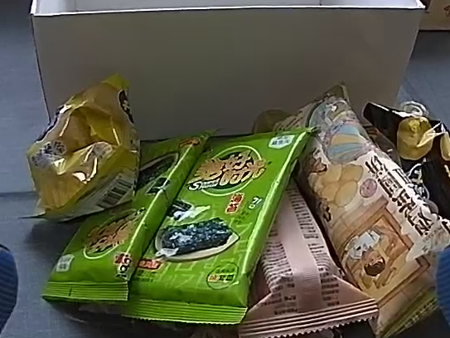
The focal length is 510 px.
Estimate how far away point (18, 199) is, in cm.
34.8
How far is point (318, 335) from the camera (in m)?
0.269
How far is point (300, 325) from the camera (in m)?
0.233
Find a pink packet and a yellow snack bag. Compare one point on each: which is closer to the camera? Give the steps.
Pink packet: at (302, 296), depth ≈ 23.8 cm
Yellow snack bag: at (84, 160), depth ≈ 30.8 cm
Depths: 23.8 < 30.8
Answer: pink packet
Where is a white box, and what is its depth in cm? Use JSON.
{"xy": [228, 14], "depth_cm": 34.1}
